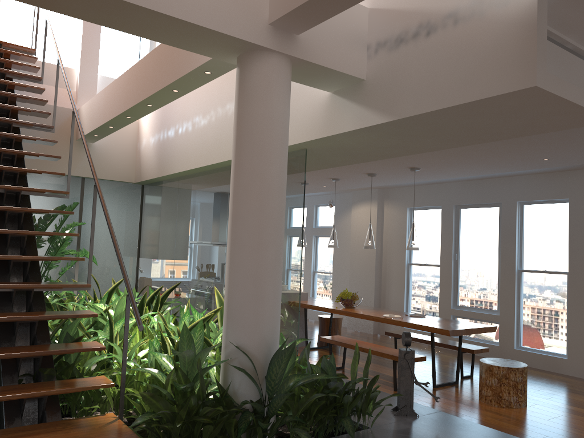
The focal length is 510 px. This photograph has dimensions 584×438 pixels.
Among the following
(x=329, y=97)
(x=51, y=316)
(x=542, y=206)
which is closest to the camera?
(x=51, y=316)

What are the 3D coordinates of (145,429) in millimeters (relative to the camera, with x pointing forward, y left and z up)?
(2491, 723, -1035)

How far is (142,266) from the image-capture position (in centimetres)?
662

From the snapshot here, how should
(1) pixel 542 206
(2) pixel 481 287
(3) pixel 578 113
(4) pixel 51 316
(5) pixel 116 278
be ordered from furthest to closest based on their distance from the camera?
1. (2) pixel 481 287
2. (1) pixel 542 206
3. (5) pixel 116 278
4. (4) pixel 51 316
5. (3) pixel 578 113

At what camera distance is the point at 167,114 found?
593 cm

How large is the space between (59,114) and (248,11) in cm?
430

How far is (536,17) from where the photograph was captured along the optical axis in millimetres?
2349

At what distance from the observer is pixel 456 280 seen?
8176 mm

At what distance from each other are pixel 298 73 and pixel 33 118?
418 centimetres

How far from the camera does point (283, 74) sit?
2.88m

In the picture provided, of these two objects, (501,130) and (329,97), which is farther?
(329,97)

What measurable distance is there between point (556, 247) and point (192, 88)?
5.55 metres

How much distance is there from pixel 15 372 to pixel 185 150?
313 centimetres

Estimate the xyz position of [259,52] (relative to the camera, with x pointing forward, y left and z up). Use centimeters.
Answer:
(284, 18, 93)

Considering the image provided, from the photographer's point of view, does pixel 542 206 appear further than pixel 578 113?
Yes

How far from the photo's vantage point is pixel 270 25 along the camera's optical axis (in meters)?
2.81

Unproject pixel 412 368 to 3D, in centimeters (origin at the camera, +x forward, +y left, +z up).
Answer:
(347, -82, -103)

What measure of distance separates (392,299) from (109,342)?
257 inches

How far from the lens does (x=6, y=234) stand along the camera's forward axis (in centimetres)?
349

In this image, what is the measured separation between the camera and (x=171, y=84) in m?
3.91

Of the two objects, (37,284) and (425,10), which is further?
(37,284)

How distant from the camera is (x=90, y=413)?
3.03 m

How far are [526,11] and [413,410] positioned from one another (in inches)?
100
